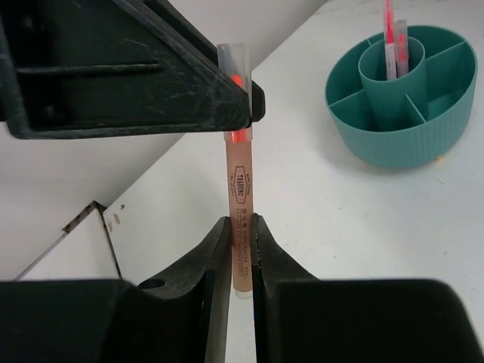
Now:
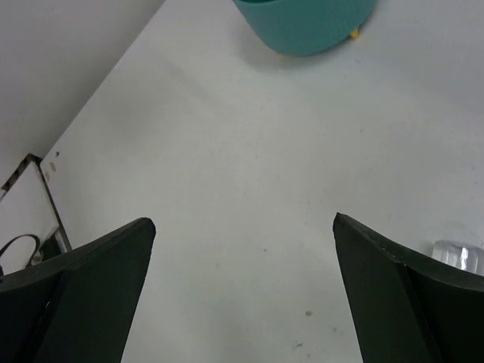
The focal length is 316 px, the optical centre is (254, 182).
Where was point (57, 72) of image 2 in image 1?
hidden
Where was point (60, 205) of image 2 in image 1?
[122, 259]
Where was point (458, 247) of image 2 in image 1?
out of view
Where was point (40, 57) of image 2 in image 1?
hidden
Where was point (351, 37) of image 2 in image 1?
[434, 159]
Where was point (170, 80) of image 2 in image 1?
hidden
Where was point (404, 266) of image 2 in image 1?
on the gripper
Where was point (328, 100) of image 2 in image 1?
[410, 214]
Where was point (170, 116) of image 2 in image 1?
hidden
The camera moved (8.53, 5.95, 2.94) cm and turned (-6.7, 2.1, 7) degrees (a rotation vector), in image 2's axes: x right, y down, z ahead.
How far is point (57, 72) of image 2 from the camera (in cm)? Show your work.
Match in image 1: hidden, so can't triangulate
Estimated depth ≈ 54.9 cm
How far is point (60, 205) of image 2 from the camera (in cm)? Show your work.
Match in image 1: (122, 259)
Lens distortion: small
Without the rotation = (122, 259) rotated by (6.7, -2.1, -7) degrees = (120, 238)
Parallax in x = 120 − 60 = 60 px
Pixels from centre = 120 − 254 = -134 px
Depth = (focal length × move right − pixels from centre × move ahead) / parallax = (316 × 8.53 − (-134) × 2.94) / 60 = (2695.48 − (-393.96)) / 60 = 3089.44 / 60 = 51.5 cm
